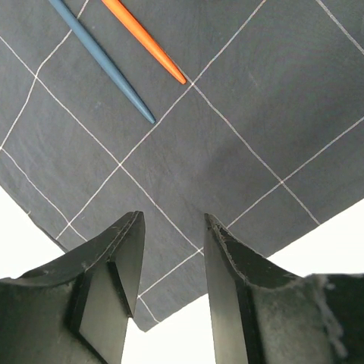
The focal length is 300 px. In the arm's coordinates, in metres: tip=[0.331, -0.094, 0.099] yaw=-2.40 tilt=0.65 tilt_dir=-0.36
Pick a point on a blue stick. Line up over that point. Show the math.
Blue stick: at (106, 61)
Where the gripper would land: (212, 173)
Offset right in the picture ≈ -0.083 m
Offset up in the picture ≈ 0.080 m
Picture right, in the arm's axes = (cos(yaw), sin(yaw)) = (cos(-2.40), sin(-2.40)) = (-0.737, -0.675)
Picture up, in the arm's axes = (-sin(yaw), cos(yaw)) = (0.675, -0.737)
Move = offset right × picture right + offset up × picture up = -0.083 × (-0.737, -0.675) + 0.080 × (0.675, -0.737) = (0.115, -0.003) m
Goal = tip + move = (0.331, -0.094) + (0.115, -0.003) = (0.446, -0.097) m
Length of the move = √(0.115² + (-0.003)²) = 0.115 m
Lined up before the move (within 0.02 m)? 0.115 ≥ 0.02, so no
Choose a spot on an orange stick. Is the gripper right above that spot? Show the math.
Orange stick: at (149, 46)
Where the gripper would land: (212, 173)
Offset right in the picture ≈ -0.048 m
Offset up in the picture ≈ 0.089 m
Picture right, in the arm's axes = (cos(yaw), sin(yaw)) = (cos(-2.40), sin(-2.40)) = (-0.737, -0.675)
Picture up, in the arm's axes = (-sin(yaw), cos(yaw)) = (0.675, -0.737)
Move = offset right × picture right + offset up × picture up = -0.048 × (-0.737, -0.675) + 0.089 × (0.675, -0.737) = (0.095, -0.033) m
Goal = tip + move = (0.331, -0.094) + (0.095, -0.033) = (0.426, -0.127) m
Length of the move = √(0.095² + (-0.033)²) = 0.101 m
Lined up (within 0.02 m)? 0.101 ≥ 0.02, so no
